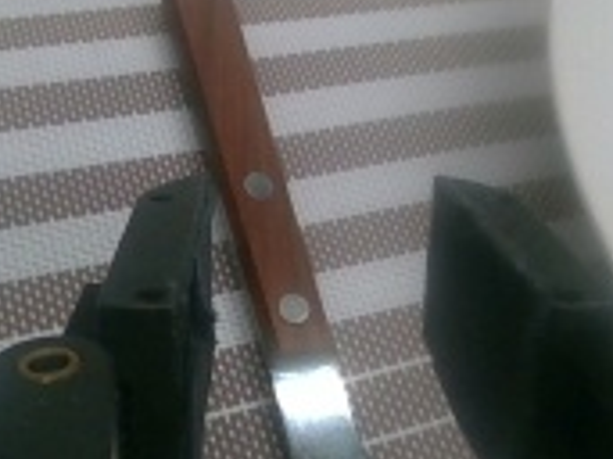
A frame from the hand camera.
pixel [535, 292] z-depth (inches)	3.0
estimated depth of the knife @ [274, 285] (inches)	6.0
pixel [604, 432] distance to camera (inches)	2.9
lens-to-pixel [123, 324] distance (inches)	3.1
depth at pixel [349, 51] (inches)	7.7
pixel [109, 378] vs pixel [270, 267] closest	pixel [109, 378]
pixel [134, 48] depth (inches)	7.1
